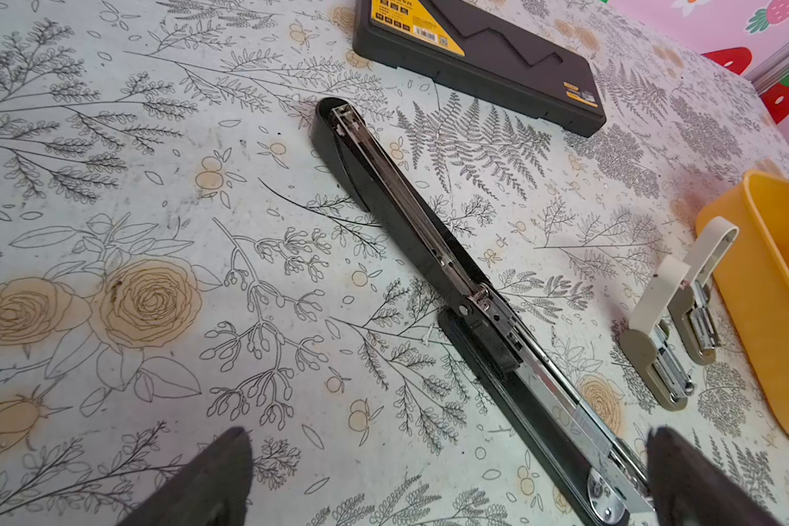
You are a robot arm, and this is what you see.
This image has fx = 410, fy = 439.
Would 'it's to the left of the stapler at pixel (661, 300)' be a correct hint for locating the yellow label at pixel (399, 13) in this photo?
[A] no
[B] yes
Answer: B
Which edge should a side-to-side scan start from, left or right, if the stapler at pixel (661, 300) is meant to come ahead of the yellow label at pixel (399, 13)?
[A] left
[B] right
Answer: B
Suppose two copies of the black case at pixel (516, 71) slid sideways at the same speed in opposite directions. Which way, left or right, is the one that exits the photo first going?
[A] left
[B] right
Answer: B
To get the black case at pixel (516, 71) out of the picture by the shortest sideways route, do I slide it left or right?
[A] left
[B] right
Answer: B
